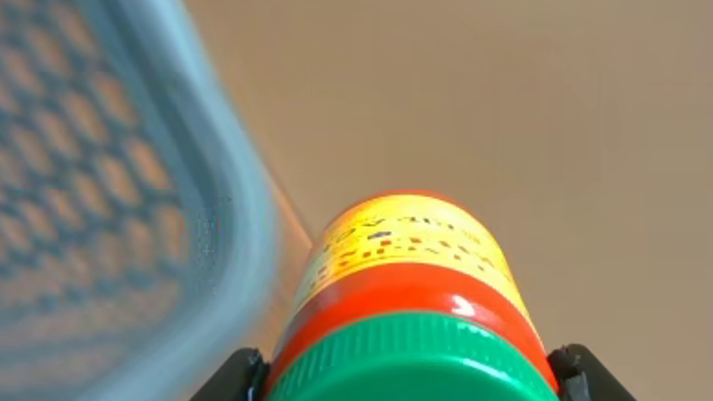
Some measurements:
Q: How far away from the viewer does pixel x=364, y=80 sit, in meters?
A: 0.630 m
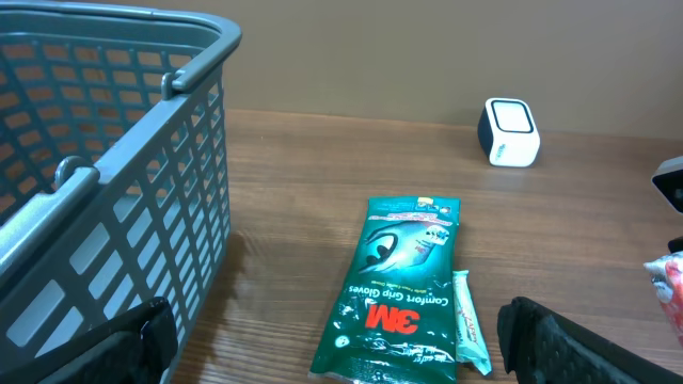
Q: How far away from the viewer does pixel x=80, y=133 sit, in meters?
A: 0.423 m
